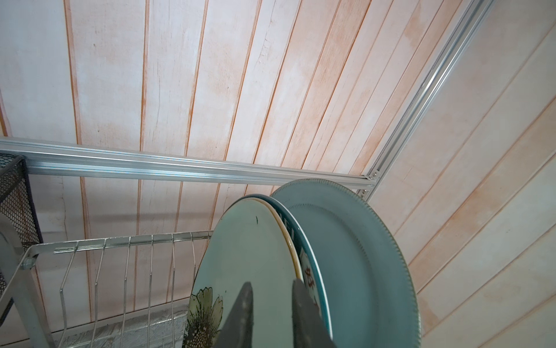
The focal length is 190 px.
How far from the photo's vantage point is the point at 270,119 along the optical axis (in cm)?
40.0

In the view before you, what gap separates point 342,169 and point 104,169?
0.542 m

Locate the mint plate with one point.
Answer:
(240, 256)

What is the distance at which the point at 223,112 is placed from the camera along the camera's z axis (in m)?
0.351

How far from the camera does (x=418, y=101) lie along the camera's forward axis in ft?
1.756

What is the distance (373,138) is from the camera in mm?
566

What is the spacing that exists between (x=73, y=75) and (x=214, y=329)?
0.330m

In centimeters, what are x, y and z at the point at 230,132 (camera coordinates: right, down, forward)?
(-8.0, -8.3, 37.5)

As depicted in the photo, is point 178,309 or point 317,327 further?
point 178,309

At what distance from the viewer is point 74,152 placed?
0.838ft

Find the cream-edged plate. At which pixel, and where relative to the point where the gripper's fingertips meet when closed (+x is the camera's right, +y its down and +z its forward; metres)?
(288, 238), offset (0.013, -0.010, 0.050)

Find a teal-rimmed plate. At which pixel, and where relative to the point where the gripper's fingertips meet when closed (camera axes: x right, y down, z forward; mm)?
(311, 271), offset (27, 6, 35)

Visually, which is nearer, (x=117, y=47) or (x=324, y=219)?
(x=324, y=219)

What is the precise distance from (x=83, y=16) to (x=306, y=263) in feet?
1.139

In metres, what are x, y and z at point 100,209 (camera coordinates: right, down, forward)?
(-0.296, 0.048, 0.335)

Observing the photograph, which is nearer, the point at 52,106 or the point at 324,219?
the point at 324,219

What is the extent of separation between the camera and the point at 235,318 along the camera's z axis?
0.231 ft

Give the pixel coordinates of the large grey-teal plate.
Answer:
(355, 256)

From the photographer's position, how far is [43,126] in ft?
0.834

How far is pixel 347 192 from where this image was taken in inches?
7.46

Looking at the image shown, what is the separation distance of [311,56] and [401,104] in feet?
1.091
